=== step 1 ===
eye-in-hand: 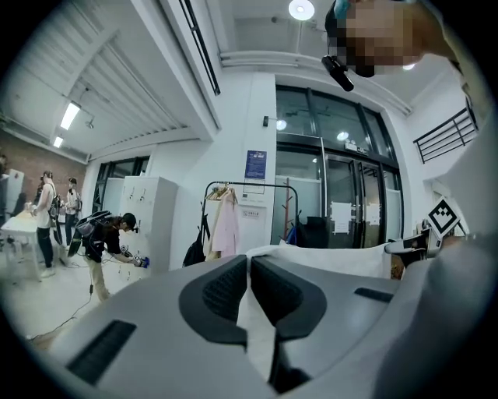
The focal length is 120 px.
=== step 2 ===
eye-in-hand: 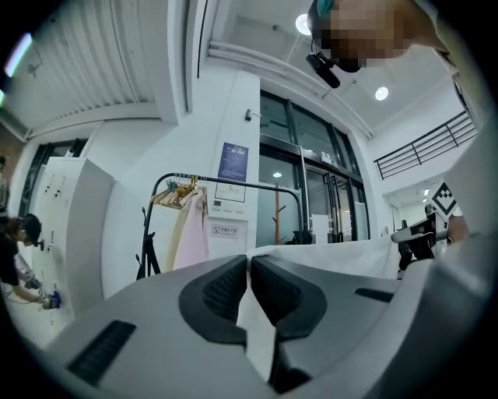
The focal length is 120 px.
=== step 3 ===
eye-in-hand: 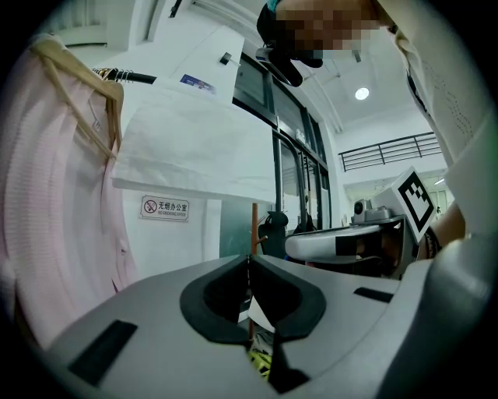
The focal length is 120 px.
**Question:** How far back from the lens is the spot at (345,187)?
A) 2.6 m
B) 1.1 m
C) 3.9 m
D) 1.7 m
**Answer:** C) 3.9 m

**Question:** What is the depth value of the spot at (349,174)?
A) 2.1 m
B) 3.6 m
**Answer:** B) 3.6 m

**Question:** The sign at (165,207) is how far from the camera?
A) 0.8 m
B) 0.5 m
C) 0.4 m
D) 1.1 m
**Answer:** B) 0.5 m

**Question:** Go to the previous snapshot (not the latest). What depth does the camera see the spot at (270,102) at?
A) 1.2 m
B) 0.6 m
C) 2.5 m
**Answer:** C) 2.5 m

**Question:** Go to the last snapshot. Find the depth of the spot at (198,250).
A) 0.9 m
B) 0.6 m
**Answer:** B) 0.6 m

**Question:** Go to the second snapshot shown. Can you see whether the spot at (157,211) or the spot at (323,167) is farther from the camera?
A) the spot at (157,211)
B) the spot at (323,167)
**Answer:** B) the spot at (323,167)

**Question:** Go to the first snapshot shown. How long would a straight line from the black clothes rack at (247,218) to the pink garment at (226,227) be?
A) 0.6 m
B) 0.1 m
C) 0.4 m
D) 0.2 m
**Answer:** A) 0.6 m

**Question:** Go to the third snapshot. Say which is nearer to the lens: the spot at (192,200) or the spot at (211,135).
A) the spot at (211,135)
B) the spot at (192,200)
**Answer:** A) the spot at (211,135)

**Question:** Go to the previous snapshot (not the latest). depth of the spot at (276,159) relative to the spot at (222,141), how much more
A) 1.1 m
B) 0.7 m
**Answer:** B) 0.7 m

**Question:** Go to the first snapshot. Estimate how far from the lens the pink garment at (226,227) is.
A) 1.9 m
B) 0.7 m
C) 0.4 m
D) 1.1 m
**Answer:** D) 1.1 m

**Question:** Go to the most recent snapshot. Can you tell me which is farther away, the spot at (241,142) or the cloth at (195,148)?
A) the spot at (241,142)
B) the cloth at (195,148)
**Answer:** A) the spot at (241,142)

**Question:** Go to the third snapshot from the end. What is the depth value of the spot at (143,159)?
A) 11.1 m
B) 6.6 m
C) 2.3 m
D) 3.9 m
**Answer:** C) 2.3 m

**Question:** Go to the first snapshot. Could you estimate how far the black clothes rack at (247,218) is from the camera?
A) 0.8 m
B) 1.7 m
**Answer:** B) 1.7 m

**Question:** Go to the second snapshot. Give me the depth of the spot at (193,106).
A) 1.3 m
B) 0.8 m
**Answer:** A) 1.3 m

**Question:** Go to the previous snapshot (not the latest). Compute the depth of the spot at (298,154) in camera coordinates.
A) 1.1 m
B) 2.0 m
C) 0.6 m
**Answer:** B) 2.0 m

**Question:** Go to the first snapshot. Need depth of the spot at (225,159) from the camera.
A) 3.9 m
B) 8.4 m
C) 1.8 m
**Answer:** C) 1.8 m

